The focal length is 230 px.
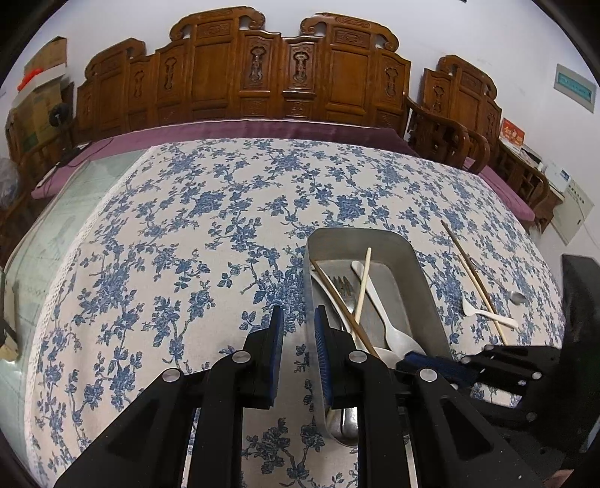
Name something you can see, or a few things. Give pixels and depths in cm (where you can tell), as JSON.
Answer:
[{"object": "pale chopstick", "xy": [363, 285], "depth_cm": 23.0}, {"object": "metal spoon", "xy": [518, 297]}, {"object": "bare glass tabletop", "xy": [56, 225]}, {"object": "white plastic fork", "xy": [488, 314], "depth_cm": 23.9}, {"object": "carved wooden bench", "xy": [285, 75], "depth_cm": 89.3}, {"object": "purple cushion", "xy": [263, 130], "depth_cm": 86.9}]

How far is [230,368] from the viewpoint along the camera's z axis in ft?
0.247

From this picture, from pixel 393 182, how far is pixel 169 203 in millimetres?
438

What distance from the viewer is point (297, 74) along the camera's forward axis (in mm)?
894

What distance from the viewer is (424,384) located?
0.212 feet

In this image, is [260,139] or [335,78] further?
[335,78]

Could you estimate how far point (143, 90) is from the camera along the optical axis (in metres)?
0.819

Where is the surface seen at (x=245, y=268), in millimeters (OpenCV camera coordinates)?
(-64, 16, 265)

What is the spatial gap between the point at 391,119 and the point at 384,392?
4.360 ft

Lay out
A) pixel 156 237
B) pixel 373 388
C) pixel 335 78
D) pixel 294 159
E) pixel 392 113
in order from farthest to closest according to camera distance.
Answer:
pixel 392 113
pixel 335 78
pixel 294 159
pixel 156 237
pixel 373 388

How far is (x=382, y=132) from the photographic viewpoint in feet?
3.299

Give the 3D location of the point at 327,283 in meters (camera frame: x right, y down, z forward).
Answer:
(0.029, 0.029, 0.234)

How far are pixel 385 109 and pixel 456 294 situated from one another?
3.736ft

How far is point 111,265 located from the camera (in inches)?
9.57

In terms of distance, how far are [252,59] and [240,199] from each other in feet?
3.342

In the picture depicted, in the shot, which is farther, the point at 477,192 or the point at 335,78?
the point at 335,78

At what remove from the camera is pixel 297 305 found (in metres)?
0.242

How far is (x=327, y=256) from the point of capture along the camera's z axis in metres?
0.275
